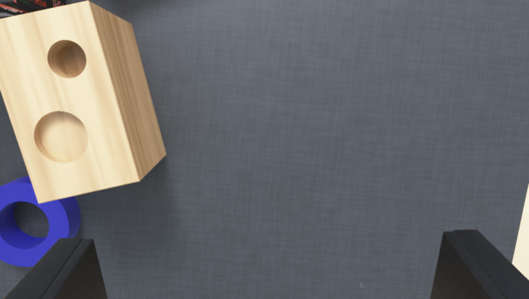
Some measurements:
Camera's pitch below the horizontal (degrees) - 79 deg
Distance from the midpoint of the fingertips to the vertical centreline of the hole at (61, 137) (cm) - 9.2 centimetres
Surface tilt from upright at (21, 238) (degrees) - 0 deg
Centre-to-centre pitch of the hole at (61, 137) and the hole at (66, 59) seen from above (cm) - 3.7 centimetres
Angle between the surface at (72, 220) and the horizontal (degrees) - 90 deg
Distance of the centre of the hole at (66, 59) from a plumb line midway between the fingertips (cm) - 9.9 centimetres
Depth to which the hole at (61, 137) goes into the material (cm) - 0.6 centimetres
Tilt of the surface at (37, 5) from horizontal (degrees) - 90 deg
